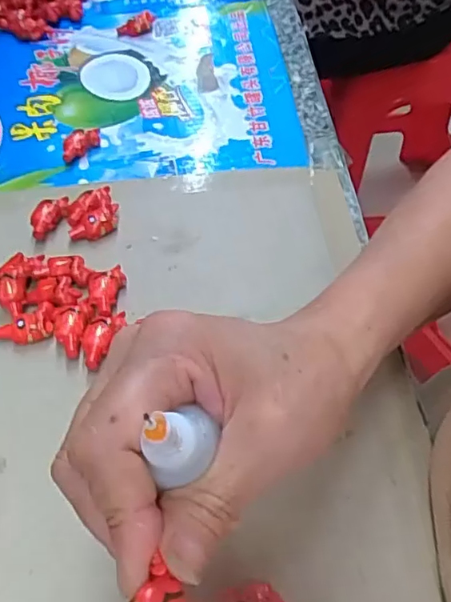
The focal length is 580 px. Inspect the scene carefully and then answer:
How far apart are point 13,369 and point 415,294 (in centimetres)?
20.9

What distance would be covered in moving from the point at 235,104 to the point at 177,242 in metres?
0.158

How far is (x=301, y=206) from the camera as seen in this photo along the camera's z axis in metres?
0.402

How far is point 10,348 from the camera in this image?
321mm

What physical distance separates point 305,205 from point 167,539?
0.927 feet

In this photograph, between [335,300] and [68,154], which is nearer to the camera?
[335,300]

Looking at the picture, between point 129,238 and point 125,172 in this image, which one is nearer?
point 129,238

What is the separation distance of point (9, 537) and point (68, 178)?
0.825 ft

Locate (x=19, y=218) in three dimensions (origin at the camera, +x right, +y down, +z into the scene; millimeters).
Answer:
(-139, -56, 392)

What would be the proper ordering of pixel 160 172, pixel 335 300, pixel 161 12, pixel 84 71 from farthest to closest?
pixel 161 12 > pixel 84 71 > pixel 160 172 > pixel 335 300

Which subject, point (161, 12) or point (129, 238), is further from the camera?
point (161, 12)

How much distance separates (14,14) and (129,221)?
0.955 feet

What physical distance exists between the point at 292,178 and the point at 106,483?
0.989 ft

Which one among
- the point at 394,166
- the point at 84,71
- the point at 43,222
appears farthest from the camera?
the point at 394,166

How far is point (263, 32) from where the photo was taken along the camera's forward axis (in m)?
0.535

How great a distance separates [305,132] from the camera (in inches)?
18.27

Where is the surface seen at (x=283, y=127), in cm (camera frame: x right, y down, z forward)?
(4.4, -13.1, 45.2)

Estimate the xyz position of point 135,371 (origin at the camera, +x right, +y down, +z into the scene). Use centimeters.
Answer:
(-2.7, 2.1, 17.0)

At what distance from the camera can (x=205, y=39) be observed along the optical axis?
20.94 inches

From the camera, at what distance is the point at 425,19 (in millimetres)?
906

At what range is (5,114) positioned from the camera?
47.0 cm

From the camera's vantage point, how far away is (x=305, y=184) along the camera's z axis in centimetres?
41.4

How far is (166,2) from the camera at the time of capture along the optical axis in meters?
0.583
